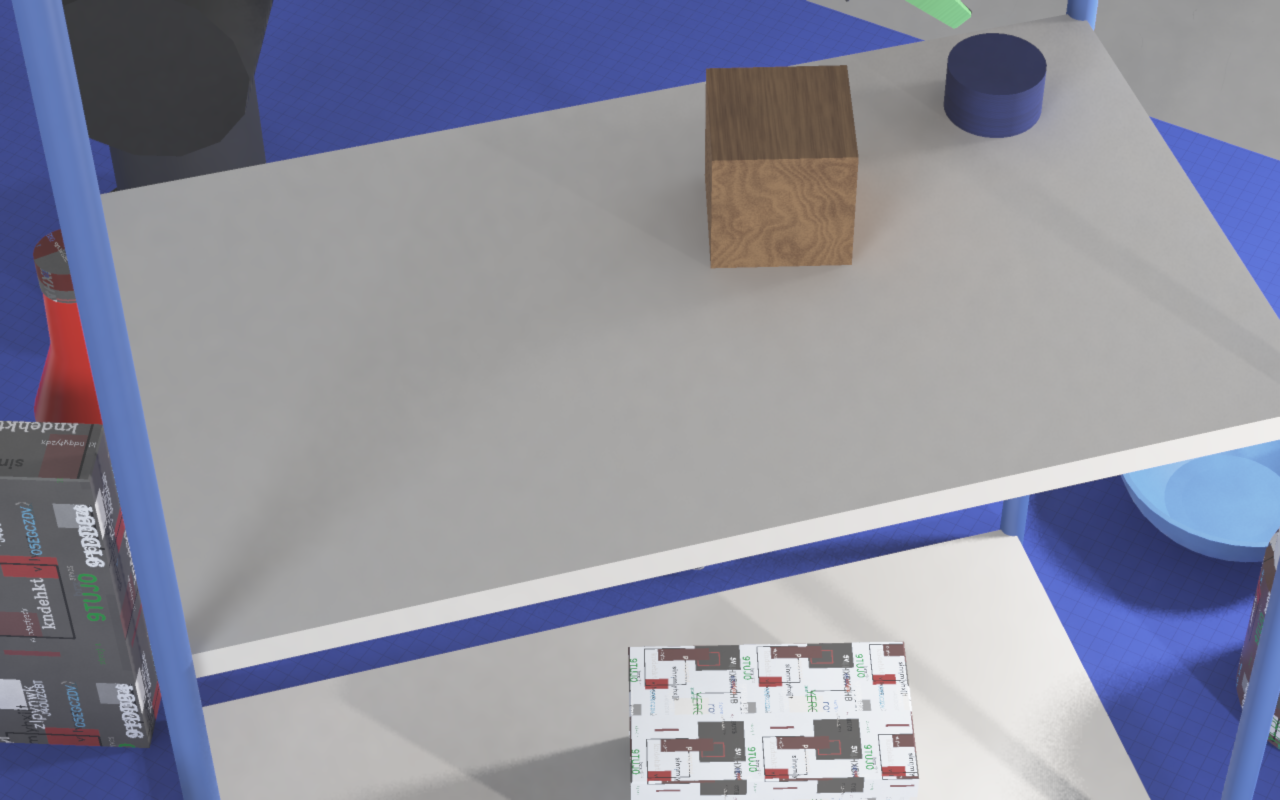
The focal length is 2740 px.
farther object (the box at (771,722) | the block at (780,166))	the box
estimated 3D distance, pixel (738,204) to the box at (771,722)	28.6 centimetres
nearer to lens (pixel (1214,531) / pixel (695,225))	pixel (695,225)
